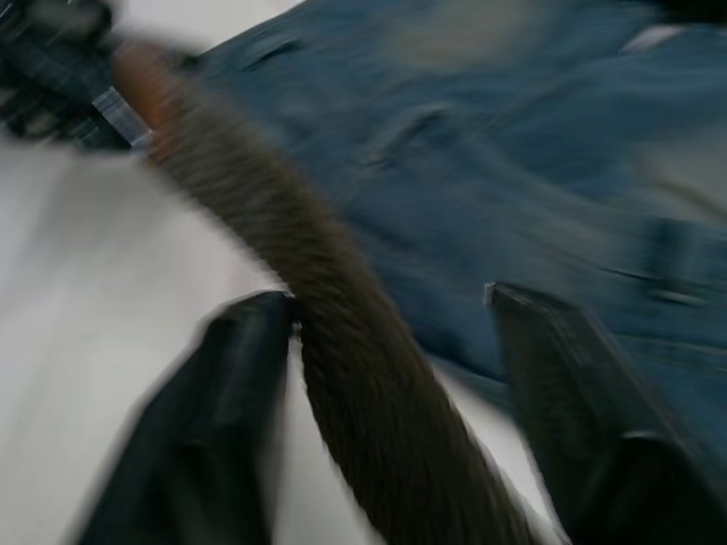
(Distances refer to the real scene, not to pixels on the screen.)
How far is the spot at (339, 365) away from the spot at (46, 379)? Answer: About 0.166 m.
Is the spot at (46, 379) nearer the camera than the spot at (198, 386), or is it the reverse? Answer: The spot at (198, 386).
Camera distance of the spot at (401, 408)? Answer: About 0.085 m.
